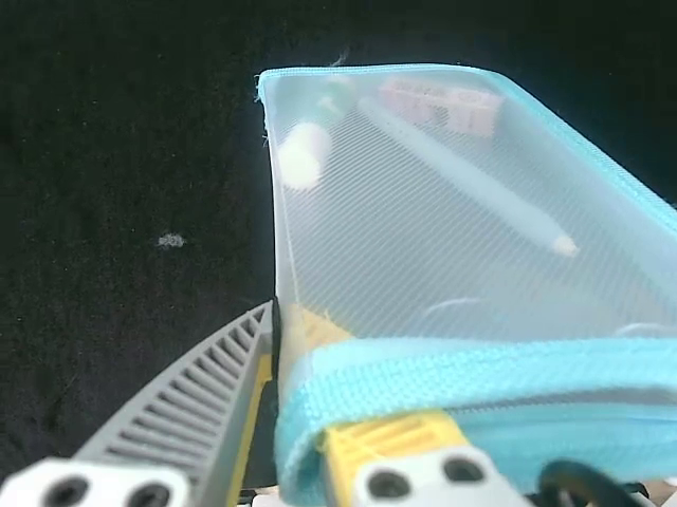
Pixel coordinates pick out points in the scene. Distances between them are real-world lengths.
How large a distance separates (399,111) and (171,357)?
0.606 feet

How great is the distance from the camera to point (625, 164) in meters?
0.277

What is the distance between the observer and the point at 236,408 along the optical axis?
0.096 metres

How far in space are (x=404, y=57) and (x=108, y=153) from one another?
0.566 feet

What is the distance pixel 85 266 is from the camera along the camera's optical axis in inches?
10.54

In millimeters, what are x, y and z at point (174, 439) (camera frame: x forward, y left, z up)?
(85, 26, -34)

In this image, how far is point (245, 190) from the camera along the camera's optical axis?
0.269 metres

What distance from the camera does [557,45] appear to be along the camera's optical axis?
0.896 feet

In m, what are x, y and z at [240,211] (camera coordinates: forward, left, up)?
(0.270, 0.048, 0.020)

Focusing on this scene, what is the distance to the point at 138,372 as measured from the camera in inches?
10.66

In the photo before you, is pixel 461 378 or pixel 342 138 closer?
pixel 461 378

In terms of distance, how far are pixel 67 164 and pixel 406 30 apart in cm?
20.2

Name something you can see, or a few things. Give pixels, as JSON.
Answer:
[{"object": "white cylinder", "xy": [302, 155]}, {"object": "pencil", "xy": [465, 180]}, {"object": "pouch", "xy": [455, 222]}]

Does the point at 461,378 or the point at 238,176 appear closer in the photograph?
the point at 461,378

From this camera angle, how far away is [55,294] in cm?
26.8

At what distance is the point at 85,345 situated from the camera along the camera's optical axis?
0.883ft

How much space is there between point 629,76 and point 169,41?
26.0 centimetres
